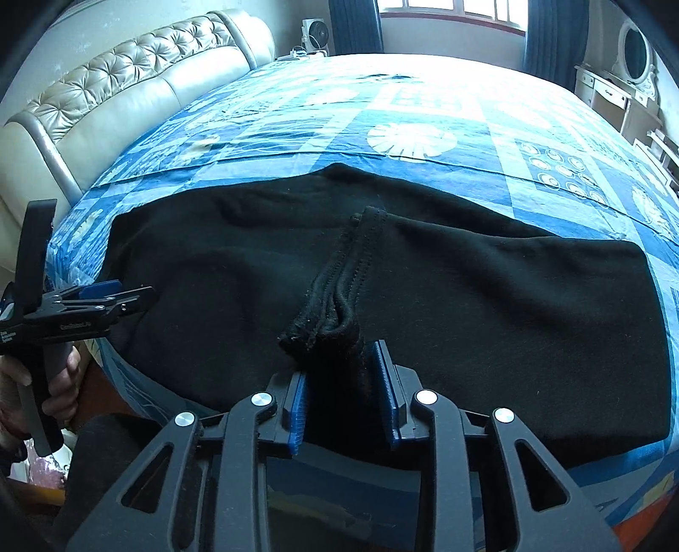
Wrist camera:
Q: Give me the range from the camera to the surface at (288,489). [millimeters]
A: 113mm.
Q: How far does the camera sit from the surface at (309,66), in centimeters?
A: 91.2cm.
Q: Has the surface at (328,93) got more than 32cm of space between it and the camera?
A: Yep.
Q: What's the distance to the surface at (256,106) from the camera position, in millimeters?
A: 546mm.
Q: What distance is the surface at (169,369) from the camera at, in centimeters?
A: 14.1cm.
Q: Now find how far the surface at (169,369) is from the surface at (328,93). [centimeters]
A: 63.9cm.
